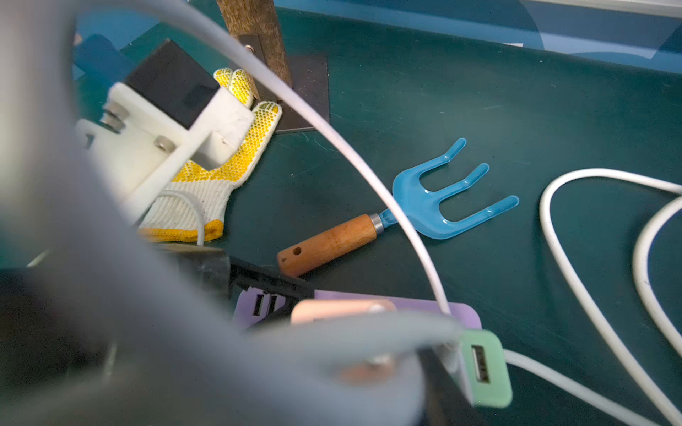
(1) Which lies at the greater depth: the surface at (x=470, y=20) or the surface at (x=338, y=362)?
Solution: The surface at (x=470, y=20)
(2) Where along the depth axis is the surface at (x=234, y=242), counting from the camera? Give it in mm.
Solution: 223 mm
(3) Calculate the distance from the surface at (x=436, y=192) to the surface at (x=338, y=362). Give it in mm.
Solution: 193 mm
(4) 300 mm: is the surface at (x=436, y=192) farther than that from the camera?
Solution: No
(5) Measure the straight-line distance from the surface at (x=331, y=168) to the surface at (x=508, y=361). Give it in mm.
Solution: 207 mm
